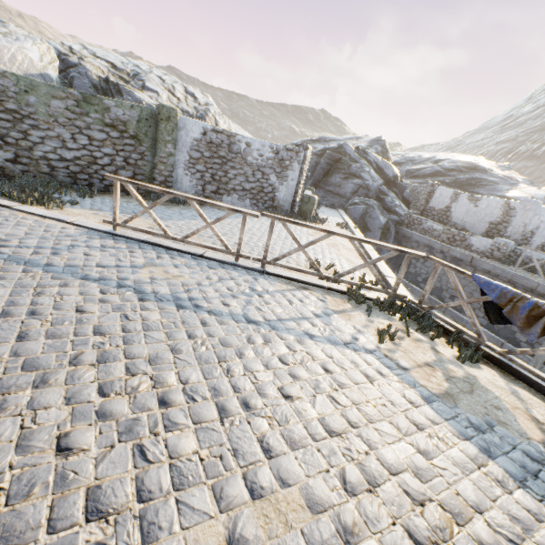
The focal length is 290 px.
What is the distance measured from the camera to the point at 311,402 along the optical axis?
315 centimetres

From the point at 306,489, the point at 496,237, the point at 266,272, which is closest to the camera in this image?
the point at 306,489

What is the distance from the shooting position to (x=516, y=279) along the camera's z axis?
13.4 metres

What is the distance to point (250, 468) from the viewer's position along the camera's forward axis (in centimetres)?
233

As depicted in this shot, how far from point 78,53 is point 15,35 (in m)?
5.74

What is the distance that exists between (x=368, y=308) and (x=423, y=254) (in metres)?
1.67

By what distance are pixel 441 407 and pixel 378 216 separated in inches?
697

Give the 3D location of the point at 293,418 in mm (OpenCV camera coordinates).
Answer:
(207, 1462, 2890)

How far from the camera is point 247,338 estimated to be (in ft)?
13.0

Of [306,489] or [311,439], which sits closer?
[306,489]

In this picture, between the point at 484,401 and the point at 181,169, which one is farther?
the point at 181,169

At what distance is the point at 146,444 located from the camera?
231cm

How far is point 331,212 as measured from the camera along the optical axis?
63.1ft

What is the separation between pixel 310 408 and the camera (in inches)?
121

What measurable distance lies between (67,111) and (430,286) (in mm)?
11244

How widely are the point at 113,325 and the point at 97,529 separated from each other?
7.41 ft

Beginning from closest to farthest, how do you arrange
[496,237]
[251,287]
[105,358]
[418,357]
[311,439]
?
1. [311,439]
2. [105,358]
3. [418,357]
4. [251,287]
5. [496,237]

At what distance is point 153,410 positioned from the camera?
261 centimetres

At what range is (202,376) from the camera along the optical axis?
3145 millimetres

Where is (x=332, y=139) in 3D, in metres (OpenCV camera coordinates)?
(6.03, -13.40, 29.68)

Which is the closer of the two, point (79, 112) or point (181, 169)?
point (79, 112)

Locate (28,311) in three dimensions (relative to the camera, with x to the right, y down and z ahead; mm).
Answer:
(-2963, 475, 3476)

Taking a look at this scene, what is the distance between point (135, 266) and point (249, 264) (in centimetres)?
237
